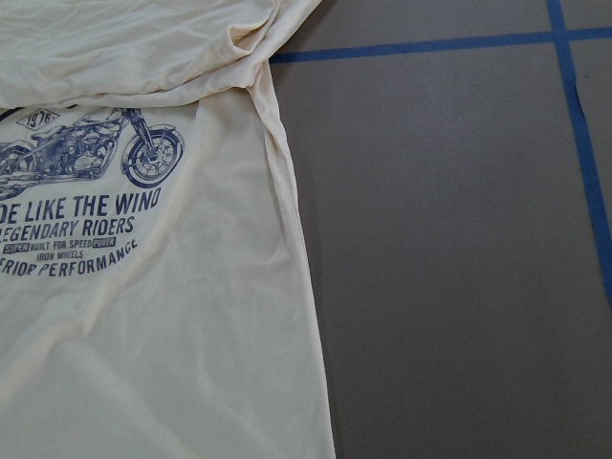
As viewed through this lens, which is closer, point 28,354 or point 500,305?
point 500,305

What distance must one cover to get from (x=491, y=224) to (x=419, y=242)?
4.7 cm

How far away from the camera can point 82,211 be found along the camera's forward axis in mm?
328

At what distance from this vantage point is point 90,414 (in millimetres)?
277

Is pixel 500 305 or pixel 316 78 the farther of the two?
pixel 316 78

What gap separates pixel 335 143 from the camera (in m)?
0.323

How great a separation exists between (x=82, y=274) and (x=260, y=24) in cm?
22.5

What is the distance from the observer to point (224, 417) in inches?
10.46

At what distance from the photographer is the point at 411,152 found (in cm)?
31.1

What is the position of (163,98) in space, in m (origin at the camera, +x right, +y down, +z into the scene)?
(-0.114, -0.103, 0.350)

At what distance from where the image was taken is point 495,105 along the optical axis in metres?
0.314

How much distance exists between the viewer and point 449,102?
321 millimetres

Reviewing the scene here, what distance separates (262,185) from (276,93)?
81mm

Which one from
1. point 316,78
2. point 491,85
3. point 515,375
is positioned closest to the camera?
point 515,375

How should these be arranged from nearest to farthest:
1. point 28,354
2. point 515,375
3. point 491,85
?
point 515,375
point 28,354
point 491,85

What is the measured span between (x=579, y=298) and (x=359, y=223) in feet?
0.456

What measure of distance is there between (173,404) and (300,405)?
3.12 inches

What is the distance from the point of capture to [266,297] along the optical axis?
28.8cm

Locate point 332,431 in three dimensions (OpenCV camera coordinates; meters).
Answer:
(0.014, 0.117, 0.255)

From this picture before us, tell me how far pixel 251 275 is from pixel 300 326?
4.8 cm

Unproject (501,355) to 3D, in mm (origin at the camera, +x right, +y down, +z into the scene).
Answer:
(113, 74, 257)

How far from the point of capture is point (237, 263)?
0.300 meters
